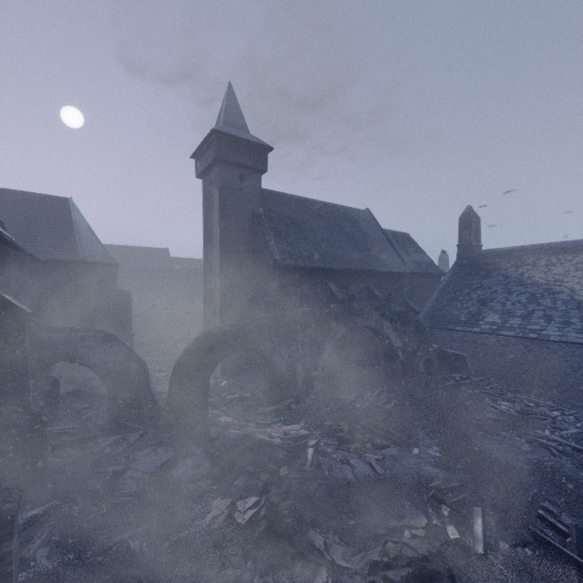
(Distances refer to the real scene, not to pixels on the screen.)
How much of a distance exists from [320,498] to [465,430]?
7.61 meters

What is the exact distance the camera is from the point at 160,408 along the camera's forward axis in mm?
12180

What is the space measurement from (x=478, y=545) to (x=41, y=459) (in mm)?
10807

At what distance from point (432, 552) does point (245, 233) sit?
1731cm

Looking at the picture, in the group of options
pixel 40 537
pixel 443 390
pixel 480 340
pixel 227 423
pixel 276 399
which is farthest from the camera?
pixel 480 340

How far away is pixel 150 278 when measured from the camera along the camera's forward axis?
1517 inches

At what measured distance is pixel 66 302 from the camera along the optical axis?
18.9m

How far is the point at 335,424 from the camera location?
11.0 m

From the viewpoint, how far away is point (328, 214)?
79.8 feet

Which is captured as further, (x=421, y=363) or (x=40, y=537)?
(x=421, y=363)

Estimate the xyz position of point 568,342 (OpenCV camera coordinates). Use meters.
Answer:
(15.03, 2.79, 15.80)

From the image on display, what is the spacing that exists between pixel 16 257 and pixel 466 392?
2330 cm

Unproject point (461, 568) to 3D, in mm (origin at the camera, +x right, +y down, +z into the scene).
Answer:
(3228, 5271, 5539)

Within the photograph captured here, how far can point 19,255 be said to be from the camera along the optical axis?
13.8 metres

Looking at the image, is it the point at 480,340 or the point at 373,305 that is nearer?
the point at 373,305

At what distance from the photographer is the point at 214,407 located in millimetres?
13773

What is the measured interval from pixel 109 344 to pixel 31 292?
10.5m

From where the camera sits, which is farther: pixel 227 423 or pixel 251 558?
pixel 227 423

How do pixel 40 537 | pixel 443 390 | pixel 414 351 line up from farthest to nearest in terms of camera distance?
pixel 414 351 → pixel 443 390 → pixel 40 537

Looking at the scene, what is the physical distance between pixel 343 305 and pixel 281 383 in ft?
17.0

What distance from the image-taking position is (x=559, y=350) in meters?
16.2

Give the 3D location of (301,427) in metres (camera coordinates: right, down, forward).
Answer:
(0.41, 5.36, 11.47)

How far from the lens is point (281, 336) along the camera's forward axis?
13.3 metres
